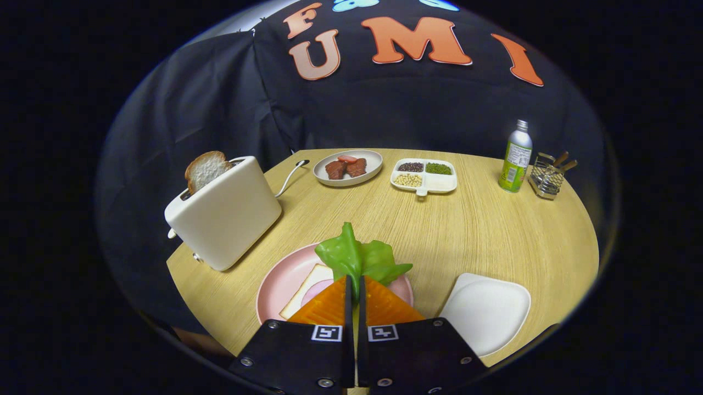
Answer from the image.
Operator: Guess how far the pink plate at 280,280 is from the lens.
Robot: Roughly 221mm from the viewpoint.
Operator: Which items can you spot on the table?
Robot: There is a toaster with bread, a pink plate with a sandwich and lettuce, a dish of browned food, a divided tray, a bottle, a wire holder with utensils and an empty white plate.
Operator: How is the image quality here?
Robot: Fairly clear, with strong fisheye distortion and dark edges
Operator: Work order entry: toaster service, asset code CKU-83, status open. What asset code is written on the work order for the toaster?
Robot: CKU-83
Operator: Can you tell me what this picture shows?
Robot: A gripper with orange fingers holds green lettuce over a sandwich on a pink plate, on a wooden table set with a toaster and other food.
